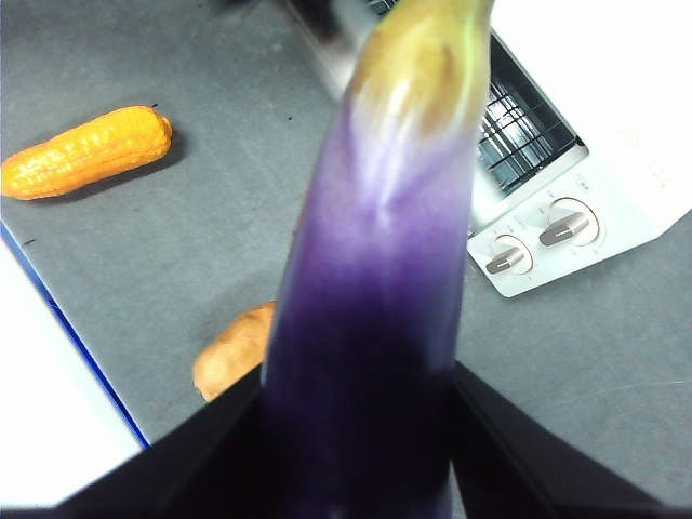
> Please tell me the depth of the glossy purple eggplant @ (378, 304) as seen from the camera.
around 80 mm
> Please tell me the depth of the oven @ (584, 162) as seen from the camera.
around 303 mm
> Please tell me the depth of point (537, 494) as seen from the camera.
around 68 mm
